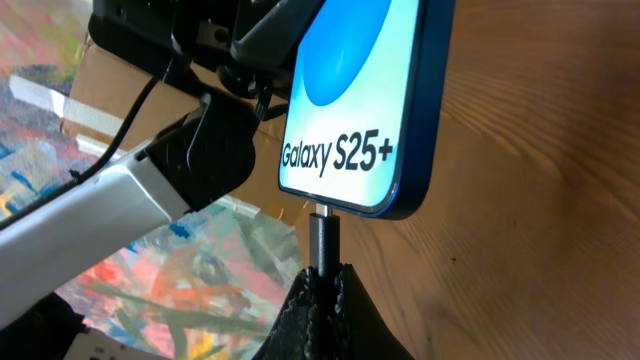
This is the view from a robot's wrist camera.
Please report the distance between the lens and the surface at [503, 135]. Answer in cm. ~42.0 cm.
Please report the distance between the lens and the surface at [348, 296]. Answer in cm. ~7.4 cm.
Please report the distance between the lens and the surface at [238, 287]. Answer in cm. ~101.4 cm.
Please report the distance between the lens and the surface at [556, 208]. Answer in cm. ~32.5 cm.
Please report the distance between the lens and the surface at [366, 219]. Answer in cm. ~61.4 cm.
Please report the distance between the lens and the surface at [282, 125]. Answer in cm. ~80.8 cm.
